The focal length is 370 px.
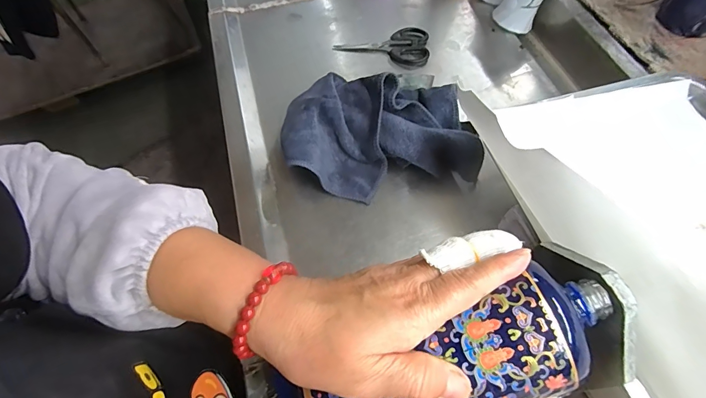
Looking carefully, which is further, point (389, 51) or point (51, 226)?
point (389, 51)

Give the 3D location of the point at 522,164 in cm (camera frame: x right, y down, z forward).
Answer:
(12.5, -2.5, 27.3)

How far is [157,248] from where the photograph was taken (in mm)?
224

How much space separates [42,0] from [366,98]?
135.4 centimetres

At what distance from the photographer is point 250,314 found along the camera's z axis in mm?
198

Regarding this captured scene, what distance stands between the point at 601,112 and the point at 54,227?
46.6 centimetres

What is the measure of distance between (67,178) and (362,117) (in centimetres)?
27.8

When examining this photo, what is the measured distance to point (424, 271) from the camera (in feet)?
0.709

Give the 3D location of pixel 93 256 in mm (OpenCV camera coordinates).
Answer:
(-151, 33, 216)

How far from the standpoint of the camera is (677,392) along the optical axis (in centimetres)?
24.3

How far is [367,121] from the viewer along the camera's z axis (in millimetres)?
411

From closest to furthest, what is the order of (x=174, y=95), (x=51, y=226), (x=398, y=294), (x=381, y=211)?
1. (x=398, y=294)
2. (x=51, y=226)
3. (x=381, y=211)
4. (x=174, y=95)

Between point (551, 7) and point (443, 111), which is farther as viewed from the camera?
point (551, 7)

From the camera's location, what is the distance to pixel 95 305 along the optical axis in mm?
219

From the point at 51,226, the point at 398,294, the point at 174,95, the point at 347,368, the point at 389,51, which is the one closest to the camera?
the point at 347,368

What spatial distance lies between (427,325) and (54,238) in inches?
8.92

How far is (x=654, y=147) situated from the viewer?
363 mm

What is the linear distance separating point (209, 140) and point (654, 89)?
1.123 metres

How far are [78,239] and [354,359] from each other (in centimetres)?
17.7

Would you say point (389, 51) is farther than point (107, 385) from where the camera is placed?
Yes

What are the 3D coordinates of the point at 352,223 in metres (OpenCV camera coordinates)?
(-0.001, 0.025, 0.391)

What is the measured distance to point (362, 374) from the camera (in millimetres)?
179

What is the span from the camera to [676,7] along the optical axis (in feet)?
1.543
